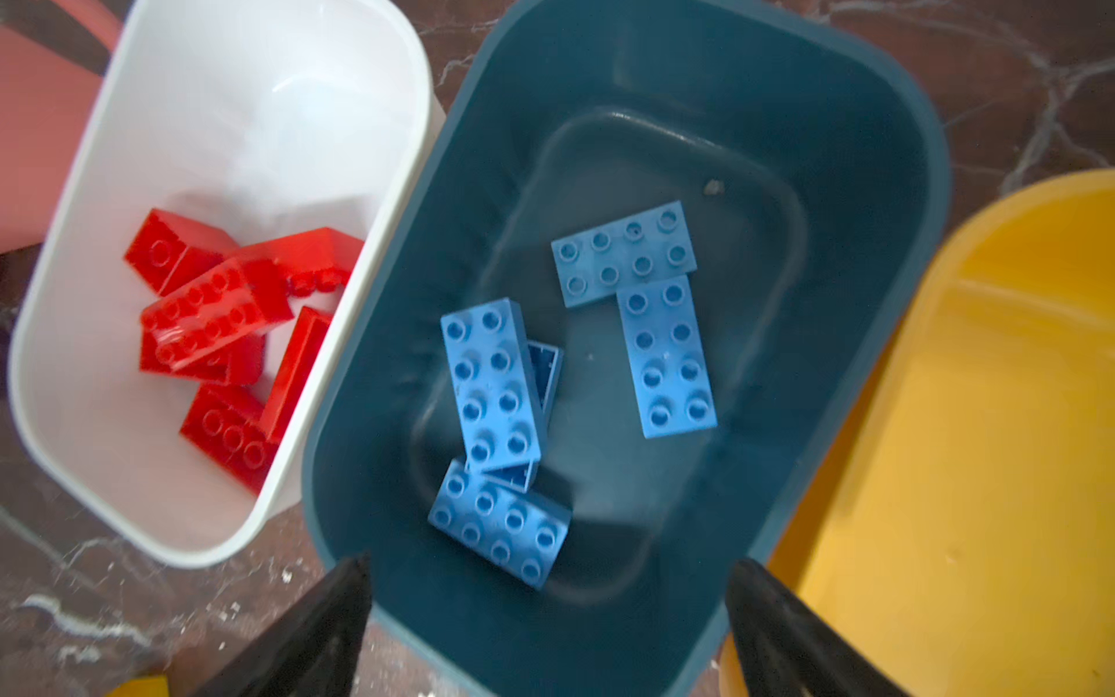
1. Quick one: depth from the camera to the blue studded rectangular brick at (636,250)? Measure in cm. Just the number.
18.6
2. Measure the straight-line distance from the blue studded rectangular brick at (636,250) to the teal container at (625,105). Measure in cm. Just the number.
6.7
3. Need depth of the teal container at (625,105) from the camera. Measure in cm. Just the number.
18.9
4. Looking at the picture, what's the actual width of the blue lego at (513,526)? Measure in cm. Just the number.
3.2
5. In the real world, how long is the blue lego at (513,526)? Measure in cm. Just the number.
6.3
